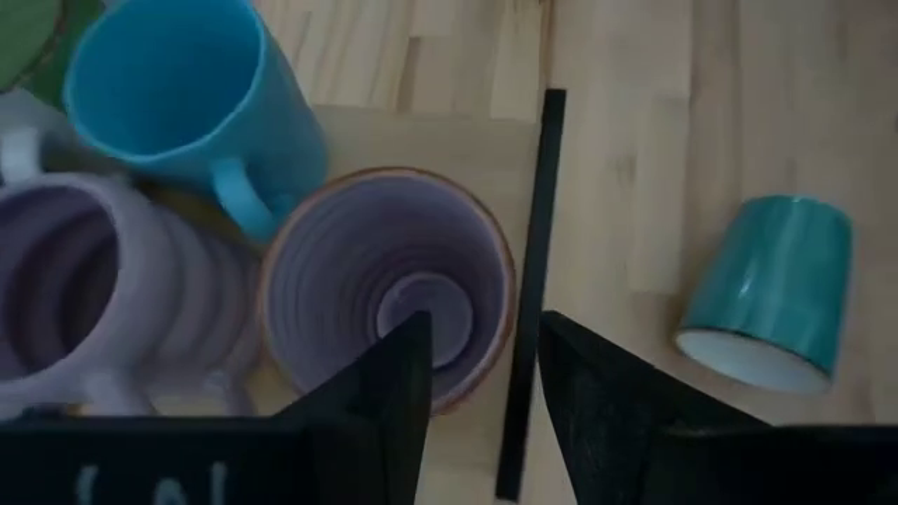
Operator: Give me the depth of the blue mug located at (185,103). Give it in m. Answer in JSON.
Robot: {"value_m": 0.232}
Operator: Give me the depth of the handle located at (242,202). Give it in m. Answer in JSON.
Robot: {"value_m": 0.179}
Operator: Give me the depth of the lilac mug located at (387,250). Give it in m. Answer in JSON.
Robot: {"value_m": 0.192}
Operator: Give me the depth of the teal mug located at (762,320). Give it in m. Answer in JSON.
Robot: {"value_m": 0.283}
